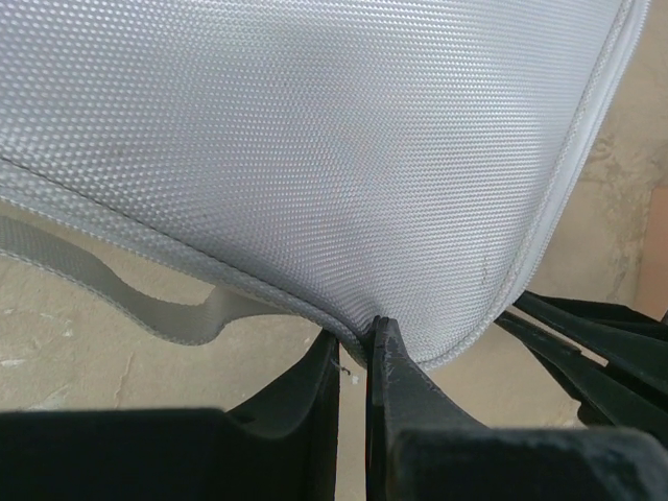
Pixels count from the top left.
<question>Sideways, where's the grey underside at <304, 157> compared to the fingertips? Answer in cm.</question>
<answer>left by 1.4 centimetres</answer>
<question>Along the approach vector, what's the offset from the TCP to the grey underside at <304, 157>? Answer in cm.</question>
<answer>1.5 centimetres</answer>
